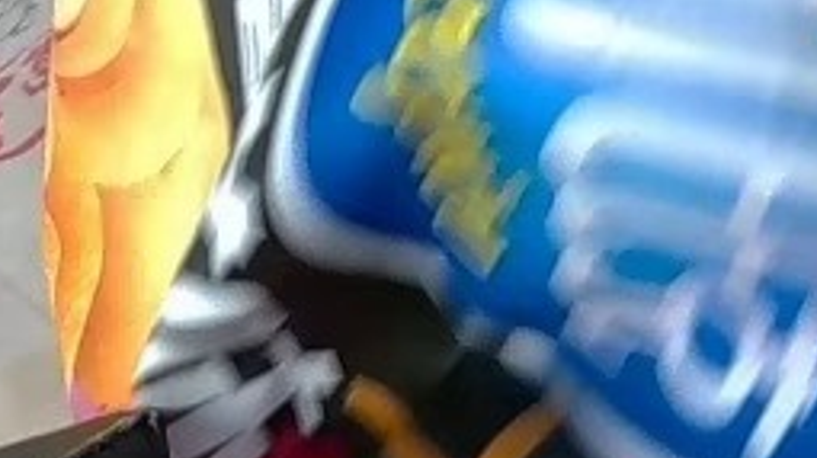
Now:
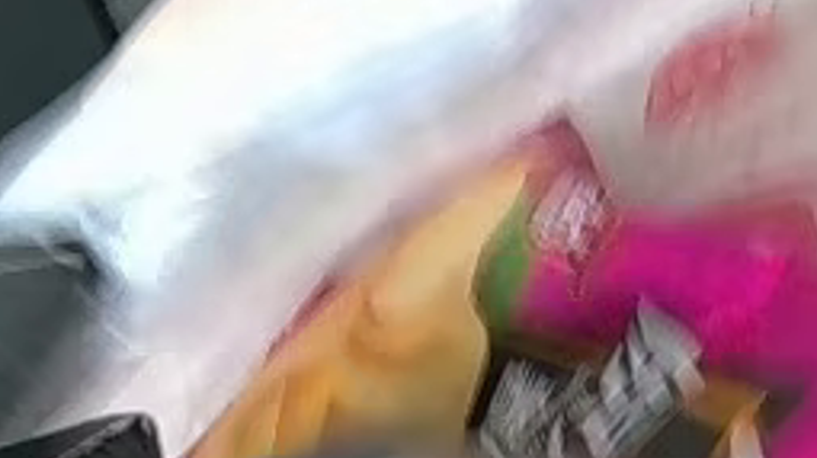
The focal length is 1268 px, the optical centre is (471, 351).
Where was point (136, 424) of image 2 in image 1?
on the gripper
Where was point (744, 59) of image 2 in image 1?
out of view
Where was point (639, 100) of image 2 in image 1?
out of view
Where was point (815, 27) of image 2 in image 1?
out of view
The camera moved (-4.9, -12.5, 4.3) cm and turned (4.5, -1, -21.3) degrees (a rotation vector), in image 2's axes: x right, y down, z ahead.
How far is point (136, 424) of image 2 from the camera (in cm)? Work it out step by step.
Same point in image 1: it moves with the camera, so can't triangulate
Depth by eye: about 9.8 cm
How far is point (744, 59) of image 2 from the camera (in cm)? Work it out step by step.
Same point in image 1: out of view, so can't triangulate
Depth by eye: about 25.0 cm
